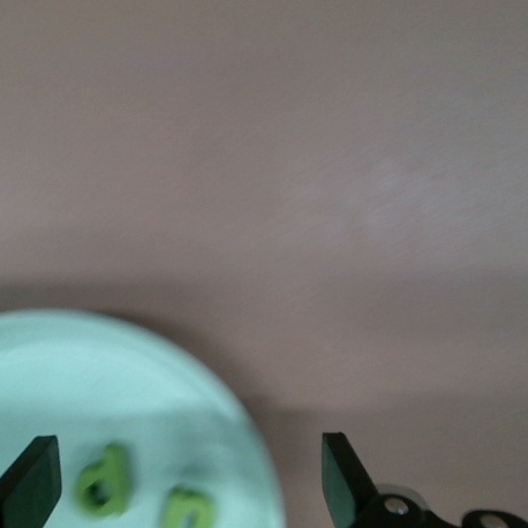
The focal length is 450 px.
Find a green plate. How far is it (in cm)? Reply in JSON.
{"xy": [7, 379], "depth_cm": 20.2}
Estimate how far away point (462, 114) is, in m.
0.205
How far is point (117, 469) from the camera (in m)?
0.200
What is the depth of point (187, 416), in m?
0.202
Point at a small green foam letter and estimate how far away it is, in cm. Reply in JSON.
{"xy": [189, 512], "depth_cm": 20.1}
